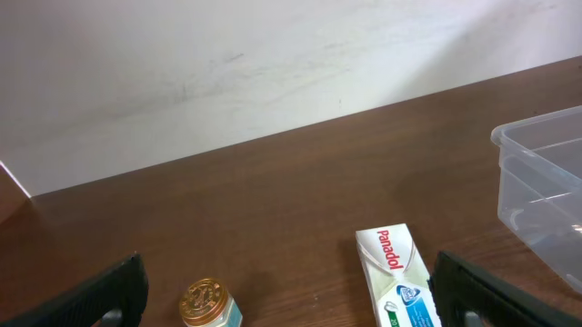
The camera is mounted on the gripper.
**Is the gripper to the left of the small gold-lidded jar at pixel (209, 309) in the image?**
no

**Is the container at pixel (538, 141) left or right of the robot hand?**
The answer is right.

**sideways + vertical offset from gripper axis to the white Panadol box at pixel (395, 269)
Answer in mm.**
Aligning the claw with the white Panadol box at pixel (395, 269) in the gripper frame takes 88 millimetres right and 118 millimetres down.

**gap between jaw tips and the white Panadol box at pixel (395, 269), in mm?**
The white Panadol box at pixel (395, 269) is 187 millimetres away.

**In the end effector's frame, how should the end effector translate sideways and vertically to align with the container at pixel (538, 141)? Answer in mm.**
In the end effector's frame, pointing the fingers straight at the container at pixel (538, 141) calls for a shift of 234 millimetres right and 30 millimetres down.

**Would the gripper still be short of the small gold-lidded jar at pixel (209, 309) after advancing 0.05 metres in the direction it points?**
yes

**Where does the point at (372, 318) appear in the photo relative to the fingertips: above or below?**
In the photo, the point at (372, 318) is below the fingertips.

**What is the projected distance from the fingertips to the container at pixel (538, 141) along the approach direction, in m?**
About 0.188 metres along the axis.

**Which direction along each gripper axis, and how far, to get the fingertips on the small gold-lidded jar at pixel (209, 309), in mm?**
The hand-frame displacement from the fingertips to the small gold-lidded jar at pixel (209, 309) is 64 millimetres left, 131 millimetres down and 86 millimetres forward.

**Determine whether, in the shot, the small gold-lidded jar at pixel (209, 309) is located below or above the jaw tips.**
The small gold-lidded jar at pixel (209, 309) appears below the jaw tips in the shot.

